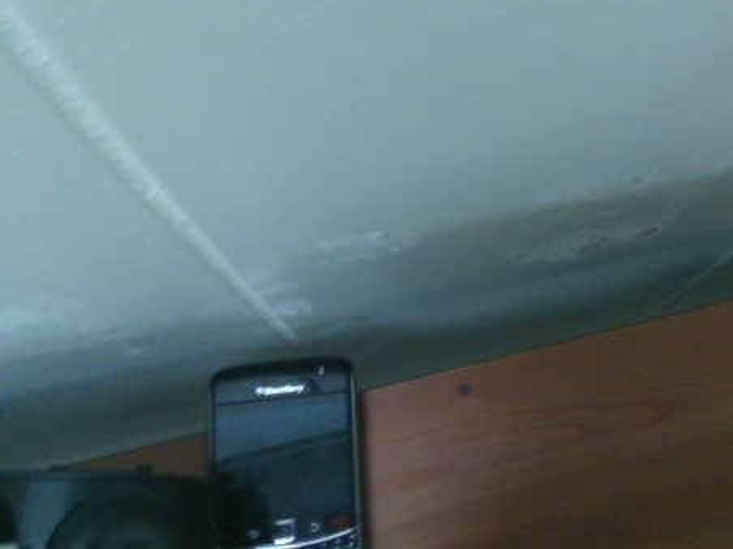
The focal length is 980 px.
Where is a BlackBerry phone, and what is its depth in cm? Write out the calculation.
Location: (286, 452)
Endpoints: (211, 458), (357, 452)
Apparent span = sqrt((357 - 211)^2 + (458 - 452)^2) = 146 px
Real span ≈ 5.7 cm
Distance = focal length * real span / apparent span = 980 * 5.7 / 146 = 38.3 cm
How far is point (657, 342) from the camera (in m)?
0.426
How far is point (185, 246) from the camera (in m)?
0.292
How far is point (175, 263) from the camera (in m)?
0.301
